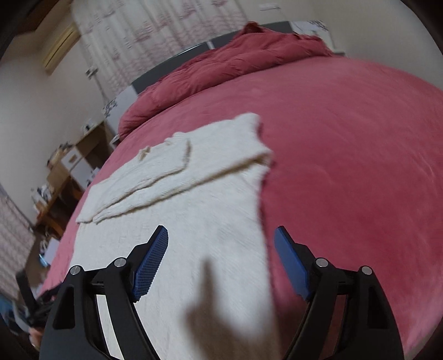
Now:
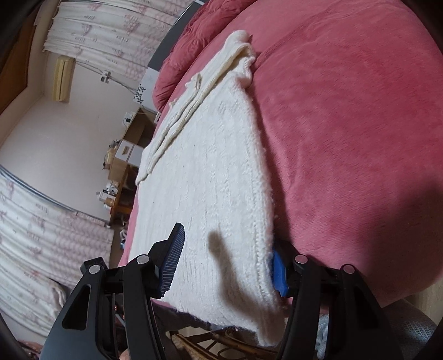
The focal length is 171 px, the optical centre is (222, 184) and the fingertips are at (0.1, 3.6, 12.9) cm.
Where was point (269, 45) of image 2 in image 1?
[289, 159]
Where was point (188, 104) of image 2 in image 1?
[166, 175]
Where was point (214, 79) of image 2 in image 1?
[216, 173]
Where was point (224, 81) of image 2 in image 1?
[229, 182]
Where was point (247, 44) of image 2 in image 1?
[269, 151]
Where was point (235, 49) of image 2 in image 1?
[254, 150]
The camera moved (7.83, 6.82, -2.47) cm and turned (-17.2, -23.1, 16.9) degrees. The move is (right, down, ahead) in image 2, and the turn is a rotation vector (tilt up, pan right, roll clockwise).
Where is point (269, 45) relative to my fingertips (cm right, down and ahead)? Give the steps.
Match in image 1: (289, 159)
Lens distortion: too large to triangulate
Depth ≈ 17.7 cm
Right of the camera ≈ 6.8 cm
Down from the camera ≈ -20.0 cm
Offset = (right, down, depth) - fingertips = (6.8, -20.0, 17.7) - (0.1, 3.6, 12.9) = (6.7, -23.6, 4.8) cm
Would closing now pinch that exact spot? no
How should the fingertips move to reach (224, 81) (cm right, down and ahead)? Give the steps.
Match in image 1: (229, 182)
Lens distortion: significant, but it mostly cancels in the depth
With the camera's turn undone = (229, 182) rotated by (17.2, 23.1, -16.9) degrees = (296, 112)
Shift in x = 296 - 224 = 72 px
Pixels from centre = 296 - 222 = 74 px
Depth = (focal length · move right - pixels from centre · move ahead) / shift = (171 · 7.83 - 74 · (-2.47)) / 72 = (1338.93 - (-182.78)) / 72 = 1521.71 / 72 = 21.1 cm
Right of the camera ≈ 0.3 cm
Down from the camera ≈ -14.8 cm
Offset = (right, down, depth) - fingertips = (0.3, -14.8, 21.1) - (0.1, 3.6, 12.9) = (0.2, -18.4, 8.2) cm
Would closing now pinch that exact spot? no
